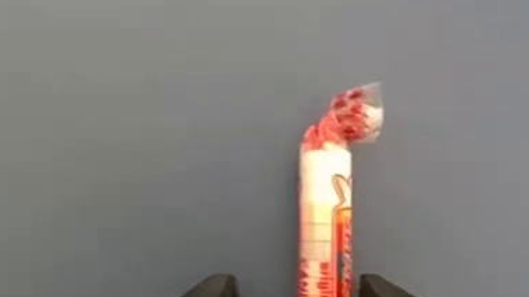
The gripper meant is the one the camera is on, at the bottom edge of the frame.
Which side of the fingers is the pink-white candy stick at (324, 294) on, and how far over (centimetres)? Answer: 0.4 centimetres right, approximately.
